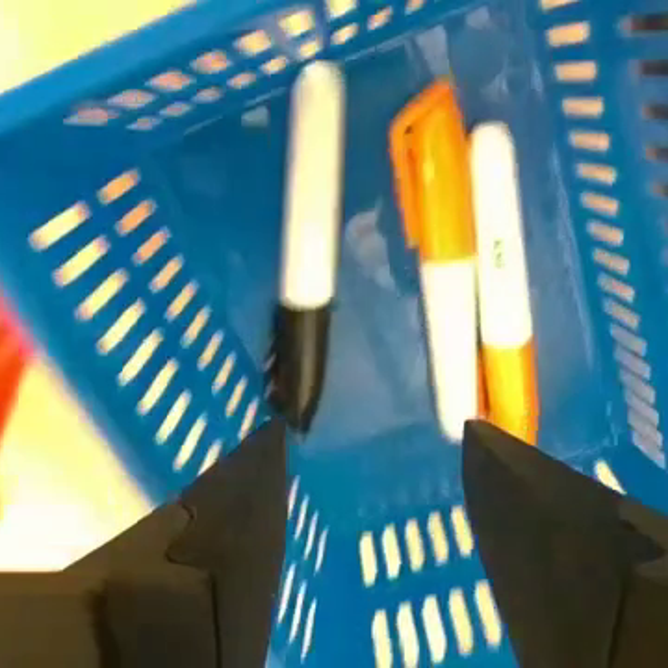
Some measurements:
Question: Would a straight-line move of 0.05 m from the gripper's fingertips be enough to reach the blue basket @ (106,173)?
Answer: No.

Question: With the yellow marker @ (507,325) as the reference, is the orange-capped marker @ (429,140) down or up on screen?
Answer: Up.

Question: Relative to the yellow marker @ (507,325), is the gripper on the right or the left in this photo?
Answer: Left.

